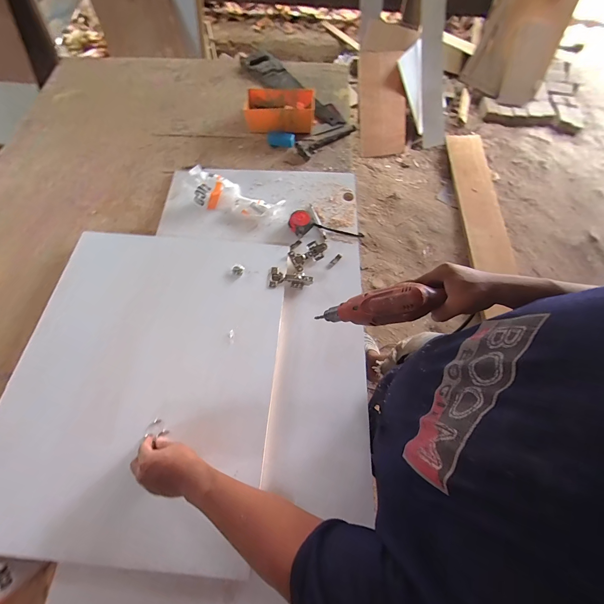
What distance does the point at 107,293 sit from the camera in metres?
0.705

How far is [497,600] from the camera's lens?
0.583ft

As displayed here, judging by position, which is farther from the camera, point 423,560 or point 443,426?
point 443,426

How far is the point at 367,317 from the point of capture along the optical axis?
506 millimetres

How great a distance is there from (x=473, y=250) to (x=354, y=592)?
6.885ft

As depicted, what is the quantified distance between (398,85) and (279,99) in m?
1.469

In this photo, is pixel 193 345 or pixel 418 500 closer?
pixel 418 500

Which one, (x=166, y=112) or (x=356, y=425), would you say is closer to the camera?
(x=356, y=425)

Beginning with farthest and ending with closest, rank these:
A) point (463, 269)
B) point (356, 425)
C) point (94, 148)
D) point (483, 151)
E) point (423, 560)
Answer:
point (483, 151)
point (94, 148)
point (356, 425)
point (463, 269)
point (423, 560)

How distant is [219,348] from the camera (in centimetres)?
66.4

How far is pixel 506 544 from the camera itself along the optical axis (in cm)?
19.1

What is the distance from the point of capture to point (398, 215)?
2.031 metres

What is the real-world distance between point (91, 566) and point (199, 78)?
5.179ft

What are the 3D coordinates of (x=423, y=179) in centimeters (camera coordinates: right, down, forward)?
(92.0, -92.7, 215.8)

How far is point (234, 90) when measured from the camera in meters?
1.201

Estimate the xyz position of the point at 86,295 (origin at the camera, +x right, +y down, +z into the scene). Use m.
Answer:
(-0.529, -0.016, 0.700)

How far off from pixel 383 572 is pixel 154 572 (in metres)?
0.470

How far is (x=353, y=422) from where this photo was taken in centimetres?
62.5

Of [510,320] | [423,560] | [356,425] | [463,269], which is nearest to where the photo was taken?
[423,560]

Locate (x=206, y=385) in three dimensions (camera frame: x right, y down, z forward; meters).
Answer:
(-0.207, 0.181, 0.621)

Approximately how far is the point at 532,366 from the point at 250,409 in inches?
19.98

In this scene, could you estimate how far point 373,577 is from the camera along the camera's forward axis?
26.5cm

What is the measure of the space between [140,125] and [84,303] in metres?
0.794
